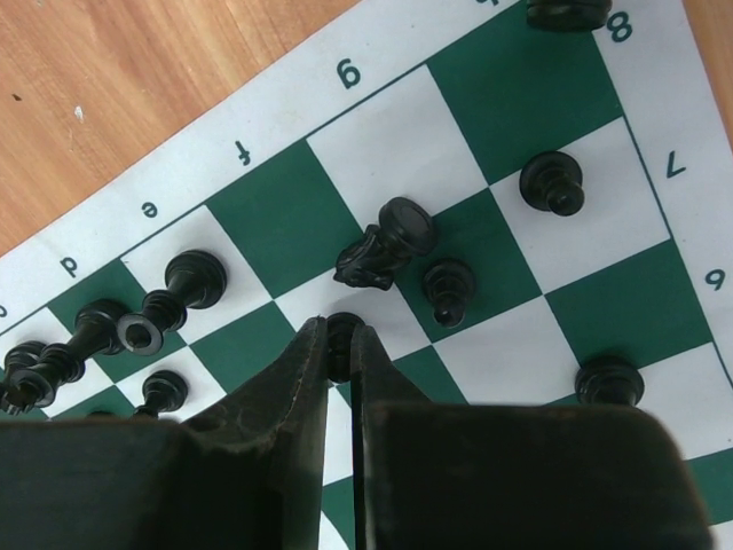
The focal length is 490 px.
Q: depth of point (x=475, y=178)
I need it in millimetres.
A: I'd say 134 mm.
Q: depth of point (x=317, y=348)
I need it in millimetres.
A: I'd say 120 mm.
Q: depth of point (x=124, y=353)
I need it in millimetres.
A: I'd say 173 mm.
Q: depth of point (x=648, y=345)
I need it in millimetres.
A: I'd say 148 mm.
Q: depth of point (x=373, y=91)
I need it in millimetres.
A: I'd say 128 mm.
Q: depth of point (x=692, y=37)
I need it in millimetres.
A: I'd say 115 mm.
